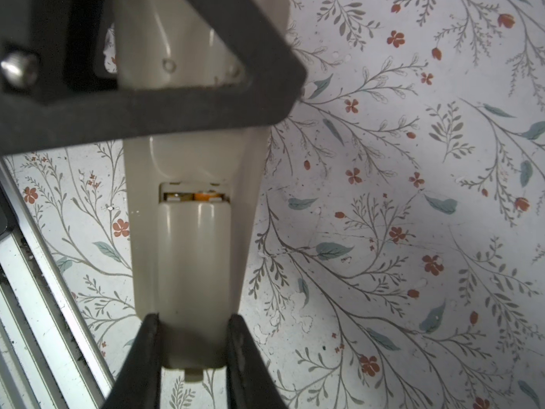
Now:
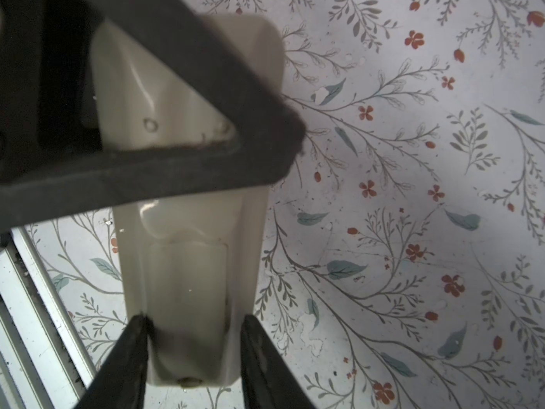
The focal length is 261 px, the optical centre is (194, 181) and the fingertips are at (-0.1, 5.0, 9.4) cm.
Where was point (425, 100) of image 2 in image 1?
[406, 94]
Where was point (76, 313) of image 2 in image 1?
[79, 294]
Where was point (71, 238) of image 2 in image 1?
[75, 223]
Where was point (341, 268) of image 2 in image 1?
[329, 250]
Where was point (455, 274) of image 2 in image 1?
[434, 254]
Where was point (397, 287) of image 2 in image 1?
[381, 266]
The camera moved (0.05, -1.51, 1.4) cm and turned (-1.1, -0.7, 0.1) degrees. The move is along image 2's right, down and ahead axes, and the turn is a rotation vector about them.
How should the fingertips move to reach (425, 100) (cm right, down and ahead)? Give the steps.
In image 1: (406, 94)
Lens distortion: small, but non-square pixels can throw off triangulation
Estimated depth ≈ 22.7 cm
Right of the camera ≈ 20.2 cm
Down from the camera ≈ -6.6 cm
Offset = (right, down, depth) - fingertips = (20.2, -6.6, 22.7) - (-0.1, 5.0, 9.4) = (20.3, -11.6, 13.3) cm
Between the fingers? no
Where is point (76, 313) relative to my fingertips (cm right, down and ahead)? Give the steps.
In image 1: (79, 294)
Lens distortion: small
Without the rotation = (79, 294) rotated by (1.1, 0.7, -0.1) degrees = (84, 288)
Shift in y = 288 - 313 = -25 px
Pixels from centre = 288 - 181 = 107 px
Depth = (focal length · move down - pixels from centre · move ahead) / shift = (261 · (-1.51) - 107 · 1.4) / (-25) = (-394.11 - 149.8) / (-25) = -543.91 / (-25) = 21.8 cm
Right of the camera ≈ -9.8 cm
Down from the camera ≈ 10.4 cm
Offset = (right, down, depth) - fingertips = (-9.8, 10.4, 21.8) - (-0.1, 5.0, 9.4) = (-9.7, 5.4, 12.4) cm
Between the fingers? no
